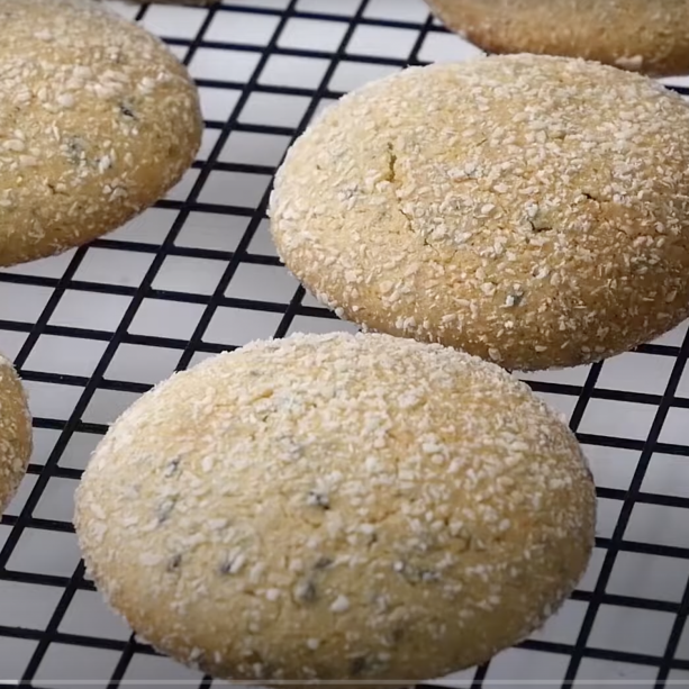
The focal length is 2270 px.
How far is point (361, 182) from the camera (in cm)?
45.5
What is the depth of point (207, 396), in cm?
41.0
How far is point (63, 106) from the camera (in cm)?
47.9
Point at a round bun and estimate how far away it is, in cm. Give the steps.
Location: (336, 509)
Edges: (75, 518), (592, 505)
Span in the image = √((592 - 75)² + (518 - 505)²) = 517 px
True span ≈ 8.9 cm
Depth = focal length · true span / span in the image = 2270 · 8.9 / 517 = 39.1 cm
